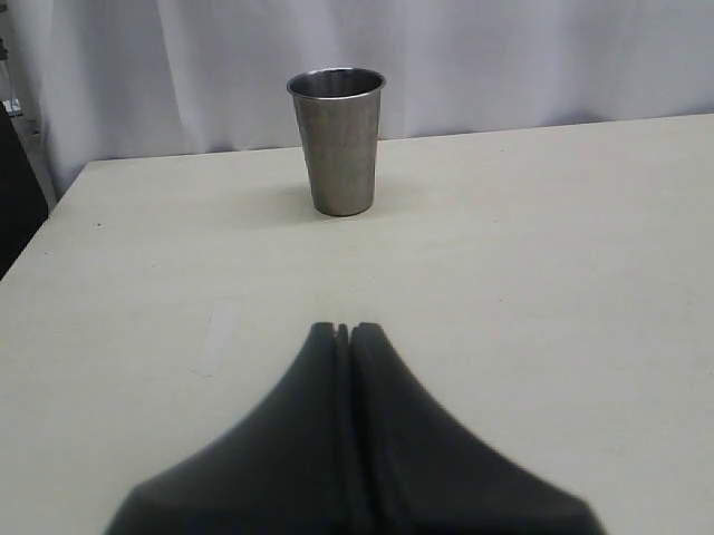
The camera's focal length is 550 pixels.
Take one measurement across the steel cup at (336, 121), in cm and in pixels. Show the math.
Physical span ≈ 14.3 cm
Endpoints: (336, 68), (336, 216)
Span in the image = 216 − 68 = 148 px
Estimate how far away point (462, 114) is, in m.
0.673
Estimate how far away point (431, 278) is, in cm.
43.5
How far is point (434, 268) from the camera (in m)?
0.447
